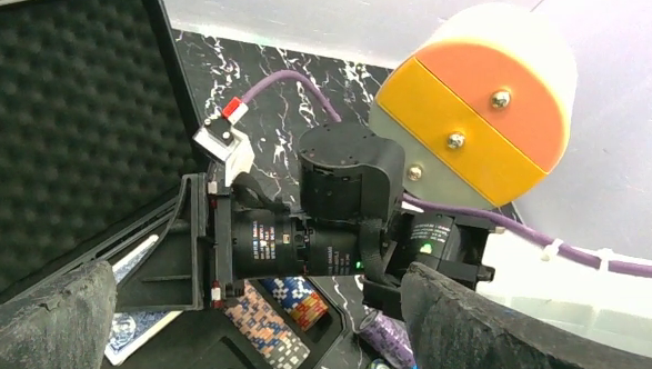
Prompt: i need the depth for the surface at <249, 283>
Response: 0.445m

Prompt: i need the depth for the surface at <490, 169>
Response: 0.650m

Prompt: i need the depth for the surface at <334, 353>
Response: 0.528m

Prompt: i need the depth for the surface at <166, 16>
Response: 0.451m

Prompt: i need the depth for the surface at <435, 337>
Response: 0.121m

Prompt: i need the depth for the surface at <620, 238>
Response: 0.802m

